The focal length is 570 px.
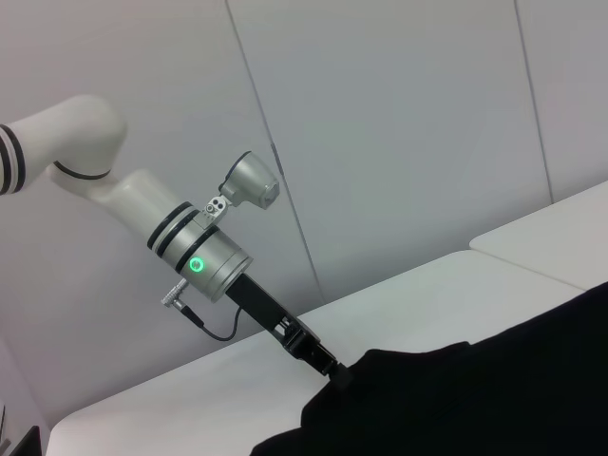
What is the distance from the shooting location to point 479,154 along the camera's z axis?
86.5cm

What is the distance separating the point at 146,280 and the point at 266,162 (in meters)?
0.224

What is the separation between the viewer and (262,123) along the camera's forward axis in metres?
0.771

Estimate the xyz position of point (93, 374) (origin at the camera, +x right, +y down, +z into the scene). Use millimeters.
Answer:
(-285, 192, 766)

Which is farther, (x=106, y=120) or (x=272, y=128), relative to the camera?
(x=272, y=128)

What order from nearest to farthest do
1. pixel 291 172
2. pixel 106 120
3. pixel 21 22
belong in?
pixel 106 120 < pixel 21 22 < pixel 291 172

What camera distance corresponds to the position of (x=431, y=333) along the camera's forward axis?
2.041ft

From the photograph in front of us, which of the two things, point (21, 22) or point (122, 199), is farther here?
point (21, 22)

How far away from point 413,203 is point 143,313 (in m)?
0.414

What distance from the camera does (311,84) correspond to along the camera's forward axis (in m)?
0.776

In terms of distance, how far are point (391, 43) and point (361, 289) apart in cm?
35.4

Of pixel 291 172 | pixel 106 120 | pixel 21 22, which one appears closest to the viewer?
pixel 106 120

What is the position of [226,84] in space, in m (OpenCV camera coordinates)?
(-0.108, -0.188, 0.747)

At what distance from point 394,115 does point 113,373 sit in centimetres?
52.3

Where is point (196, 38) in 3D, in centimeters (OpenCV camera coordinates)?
(-14.2, -23.9, 72.4)

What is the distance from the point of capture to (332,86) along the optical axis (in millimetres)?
784

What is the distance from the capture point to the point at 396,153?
0.831 meters

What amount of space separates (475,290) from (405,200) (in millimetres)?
207

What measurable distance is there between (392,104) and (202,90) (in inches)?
10.38

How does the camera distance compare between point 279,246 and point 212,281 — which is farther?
point 279,246

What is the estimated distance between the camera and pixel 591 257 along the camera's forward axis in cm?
68.1

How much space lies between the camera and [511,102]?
858mm

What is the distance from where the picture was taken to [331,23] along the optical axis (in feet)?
2.503
